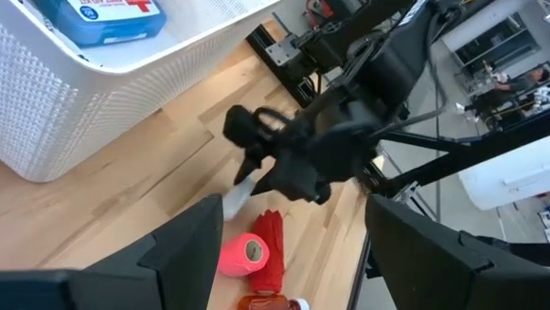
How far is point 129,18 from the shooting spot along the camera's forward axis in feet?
1.38

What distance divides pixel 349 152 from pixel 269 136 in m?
0.13

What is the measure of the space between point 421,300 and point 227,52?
414 millimetres

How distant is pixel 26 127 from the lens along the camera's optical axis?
225mm

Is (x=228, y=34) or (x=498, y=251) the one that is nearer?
(x=498, y=251)

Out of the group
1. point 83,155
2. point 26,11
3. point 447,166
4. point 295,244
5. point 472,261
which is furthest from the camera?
point 447,166

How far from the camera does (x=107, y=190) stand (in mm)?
347

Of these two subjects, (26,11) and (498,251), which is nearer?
(498,251)

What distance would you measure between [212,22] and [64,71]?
36.1 cm

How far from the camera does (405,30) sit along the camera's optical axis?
0.34 meters

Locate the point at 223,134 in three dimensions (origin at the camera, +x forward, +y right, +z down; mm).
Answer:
(384, -65, -26)

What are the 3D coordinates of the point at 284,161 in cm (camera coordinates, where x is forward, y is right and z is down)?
(37.9, 1.1, 0.8)

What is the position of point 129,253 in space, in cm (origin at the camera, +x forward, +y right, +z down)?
(6.4, -3.1, 2.1)

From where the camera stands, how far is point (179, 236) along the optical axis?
0.07 meters

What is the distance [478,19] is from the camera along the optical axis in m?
4.29

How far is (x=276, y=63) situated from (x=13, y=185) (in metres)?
0.54

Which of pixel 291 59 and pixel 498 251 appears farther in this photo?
pixel 291 59

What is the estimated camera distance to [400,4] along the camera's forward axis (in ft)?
1.68

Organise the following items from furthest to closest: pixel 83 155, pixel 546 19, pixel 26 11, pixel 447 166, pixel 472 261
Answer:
pixel 546 19 → pixel 447 166 → pixel 83 155 → pixel 26 11 → pixel 472 261

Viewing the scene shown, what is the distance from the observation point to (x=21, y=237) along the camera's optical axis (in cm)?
27.7

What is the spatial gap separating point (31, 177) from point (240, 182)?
0.794 feet

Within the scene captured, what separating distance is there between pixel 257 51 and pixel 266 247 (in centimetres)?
46.3

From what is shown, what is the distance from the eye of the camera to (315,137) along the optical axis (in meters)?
0.31
